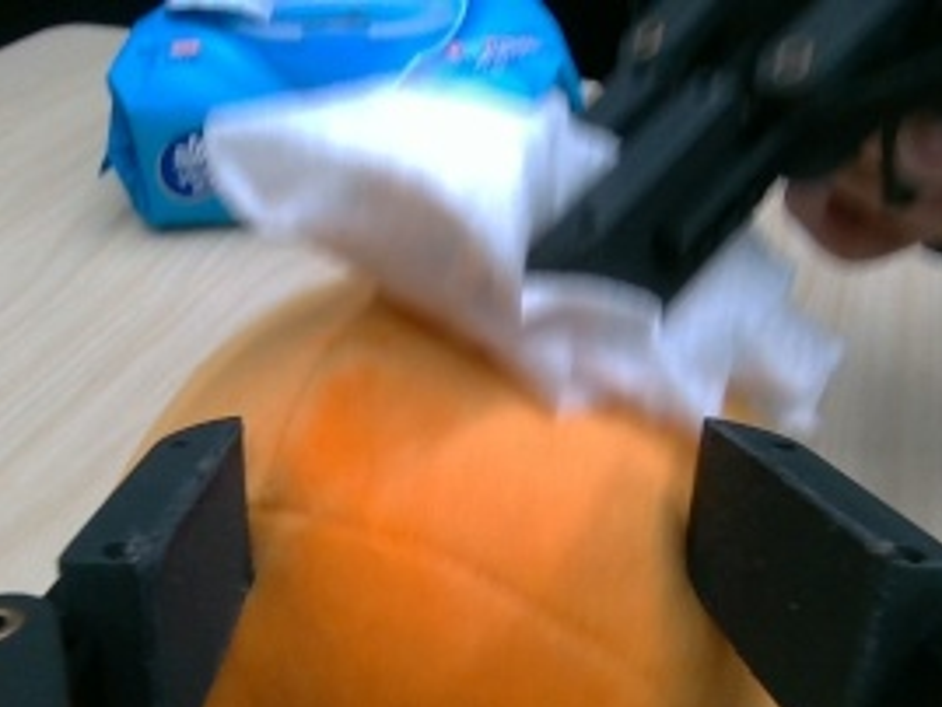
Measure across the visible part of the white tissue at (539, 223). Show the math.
Real span: about 3.4 cm
Endpoints: (470, 339), (594, 131)
Span in pixels = sqrt((594 - 470)^2 + (339 - 131)^2) = 242 px
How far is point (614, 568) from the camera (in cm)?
10.2
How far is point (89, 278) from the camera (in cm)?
31.7
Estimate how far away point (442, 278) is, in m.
0.10
